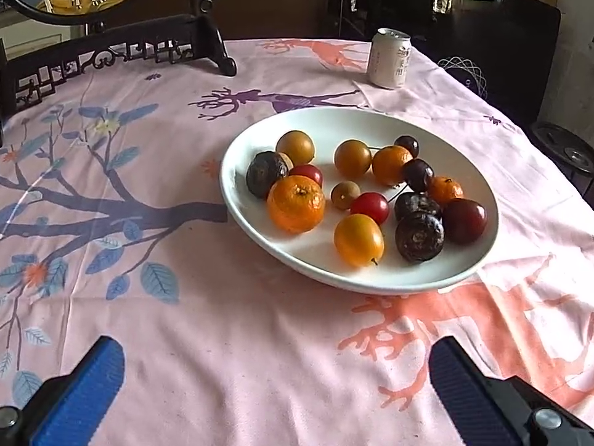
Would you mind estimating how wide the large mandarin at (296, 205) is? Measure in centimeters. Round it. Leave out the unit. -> 5
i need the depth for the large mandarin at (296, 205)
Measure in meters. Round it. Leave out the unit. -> 0.28
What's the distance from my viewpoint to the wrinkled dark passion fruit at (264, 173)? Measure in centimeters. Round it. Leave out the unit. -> 32
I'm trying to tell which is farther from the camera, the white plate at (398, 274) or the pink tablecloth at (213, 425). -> white plate
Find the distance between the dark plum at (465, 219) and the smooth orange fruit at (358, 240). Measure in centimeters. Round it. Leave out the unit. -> 10
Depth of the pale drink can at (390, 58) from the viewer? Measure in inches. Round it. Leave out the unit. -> 21
